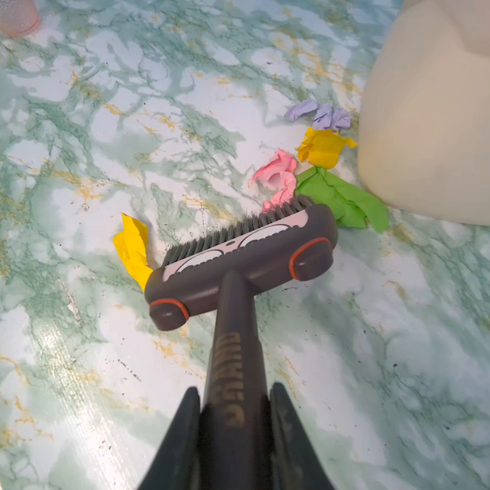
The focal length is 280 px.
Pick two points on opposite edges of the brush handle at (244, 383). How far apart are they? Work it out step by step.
Real size ≈ 1.9 cm
Edges: (206, 383), (266, 384)
Size in the image = √((266 - 206)² + (384 - 383)²) = 60 px
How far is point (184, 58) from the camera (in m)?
0.378
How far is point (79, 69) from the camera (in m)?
0.367
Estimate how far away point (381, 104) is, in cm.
26.3
